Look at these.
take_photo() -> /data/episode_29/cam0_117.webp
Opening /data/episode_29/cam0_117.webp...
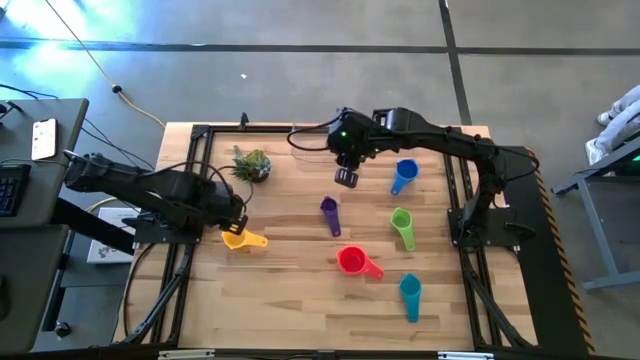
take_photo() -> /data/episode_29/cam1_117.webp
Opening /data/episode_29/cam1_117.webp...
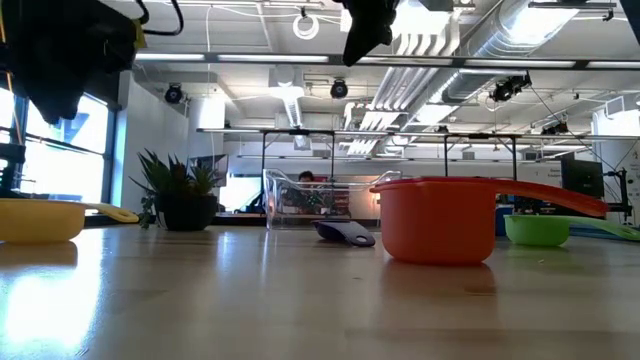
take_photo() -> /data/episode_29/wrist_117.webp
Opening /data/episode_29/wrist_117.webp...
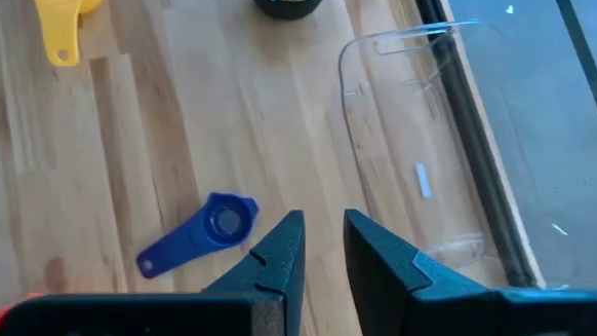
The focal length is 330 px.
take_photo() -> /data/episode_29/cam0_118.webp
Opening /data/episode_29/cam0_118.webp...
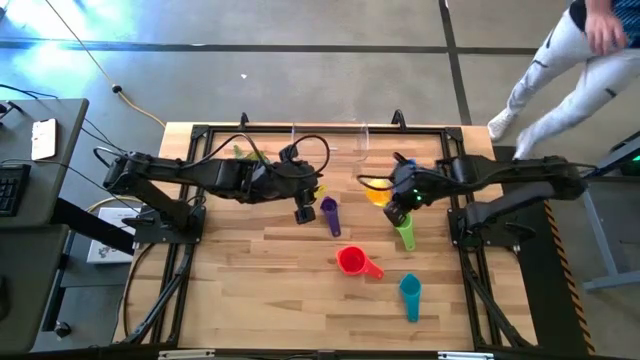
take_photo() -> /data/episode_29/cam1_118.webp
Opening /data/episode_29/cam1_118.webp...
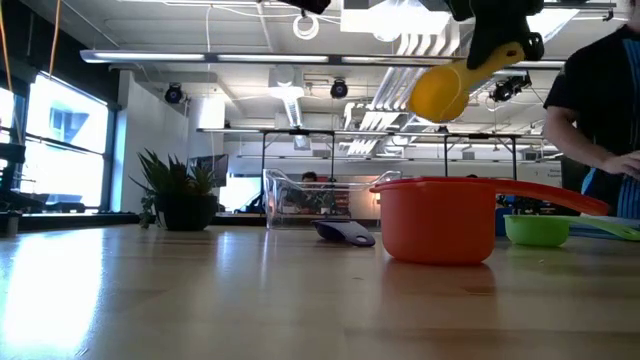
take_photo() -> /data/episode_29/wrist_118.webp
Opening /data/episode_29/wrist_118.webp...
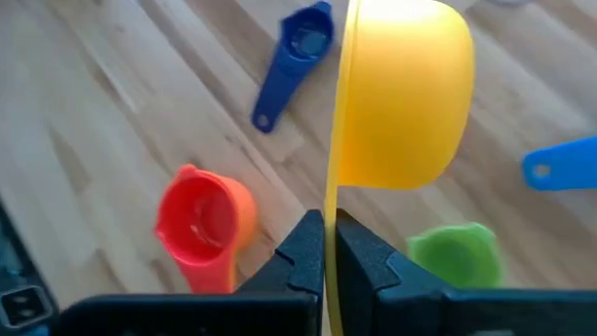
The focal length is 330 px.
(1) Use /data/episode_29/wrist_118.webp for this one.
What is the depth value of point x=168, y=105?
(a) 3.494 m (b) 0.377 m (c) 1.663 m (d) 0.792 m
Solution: b
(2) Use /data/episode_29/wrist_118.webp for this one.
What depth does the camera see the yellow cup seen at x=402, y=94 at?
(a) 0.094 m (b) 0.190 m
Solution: a
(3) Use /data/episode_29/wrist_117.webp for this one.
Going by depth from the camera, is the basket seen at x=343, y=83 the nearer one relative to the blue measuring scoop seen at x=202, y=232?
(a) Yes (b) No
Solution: b
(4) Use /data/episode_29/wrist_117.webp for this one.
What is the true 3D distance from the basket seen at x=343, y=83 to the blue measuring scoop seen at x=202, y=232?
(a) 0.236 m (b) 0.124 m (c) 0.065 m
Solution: a
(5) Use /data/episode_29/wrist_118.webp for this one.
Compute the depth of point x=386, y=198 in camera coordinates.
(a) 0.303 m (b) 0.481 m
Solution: a
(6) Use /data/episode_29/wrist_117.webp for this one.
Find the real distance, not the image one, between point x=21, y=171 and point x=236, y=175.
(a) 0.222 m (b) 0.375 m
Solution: a
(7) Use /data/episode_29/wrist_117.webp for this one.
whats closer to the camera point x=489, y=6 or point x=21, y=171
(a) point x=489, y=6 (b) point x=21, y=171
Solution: b
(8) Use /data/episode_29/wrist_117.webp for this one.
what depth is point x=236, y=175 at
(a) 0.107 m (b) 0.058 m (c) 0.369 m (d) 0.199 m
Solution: c
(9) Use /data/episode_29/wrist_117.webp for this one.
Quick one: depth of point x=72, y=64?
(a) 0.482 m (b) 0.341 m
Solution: b
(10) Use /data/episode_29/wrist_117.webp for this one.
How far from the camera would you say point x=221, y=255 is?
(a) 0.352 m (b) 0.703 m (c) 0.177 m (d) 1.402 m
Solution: a
